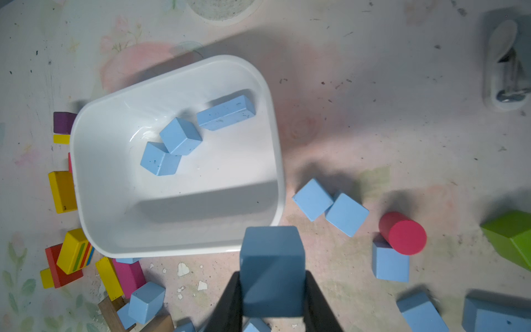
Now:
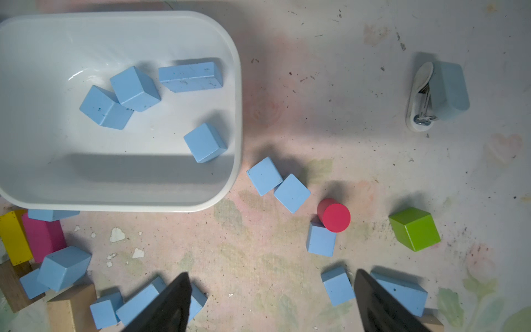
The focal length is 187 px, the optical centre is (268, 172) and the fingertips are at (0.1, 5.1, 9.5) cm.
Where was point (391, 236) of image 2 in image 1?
[488, 250]
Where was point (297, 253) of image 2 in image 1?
[362, 278]
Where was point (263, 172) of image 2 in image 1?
[310, 196]
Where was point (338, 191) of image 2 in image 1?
[402, 202]
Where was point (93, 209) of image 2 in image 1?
[163, 254]
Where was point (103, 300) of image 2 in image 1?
[179, 330]
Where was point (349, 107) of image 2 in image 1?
[400, 102]
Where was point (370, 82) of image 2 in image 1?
[423, 66]
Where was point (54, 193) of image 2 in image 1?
[131, 240]
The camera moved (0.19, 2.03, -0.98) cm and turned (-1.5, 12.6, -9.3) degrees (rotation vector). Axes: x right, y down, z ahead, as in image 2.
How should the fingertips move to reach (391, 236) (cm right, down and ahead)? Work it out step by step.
Match in image 1: (488, 250)
Lens distortion: small
Corrected for the turn = (488, 250) rotated by (1.5, -12.6, 9.3) degrees = (396, 256)
Disparity in y = 256 - 236 = 20 px
Pixels from centre = 256 - 172 = 84 px
Depth = (focal length * move down - pixels from centre * move ahead) / disparity = (187 * 2.03 - 84 * (-0.98)) / 20 = (379.61 - (-82.32)) / 20 = 461.93 / 20 = 23.1 cm
Right of the camera: about 15.2 cm
Down from the camera: about 7.4 cm
From the fingertips = (right, down, depth) - fingertips = (15.2, 7.4, 23.1) - (0.1, 5.1, 9.5) = (15.1, 2.3, 13.6) cm
Between the fingers? no
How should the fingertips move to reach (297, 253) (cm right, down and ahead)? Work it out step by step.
Match in image 1: (362, 278)
Lens distortion: small
Corrected for the turn = (362, 278) rotated by (1.5, -12.6, 9.3) degrees = (298, 274)
Disparity in y = 274 - 253 = 21 px
Pixels from centre = 274 - 172 = 102 px
Depth = (focal length * move down - pixels from centre * move ahead) / disparity = (187 * 2.03 - 102 * (-0.98)) / 21 = (379.61 - (-99.96)) / 21 = 479.57 / 21 = 22.8 cm
Right of the camera: about 3.6 cm
Down from the camera: about 9.3 cm
From the fingertips = (right, down, depth) - fingertips = (3.6, 9.3, 22.8) - (0.1, 5.1, 9.5) = (3.5, 4.2, 13.3) cm
Between the fingers? no
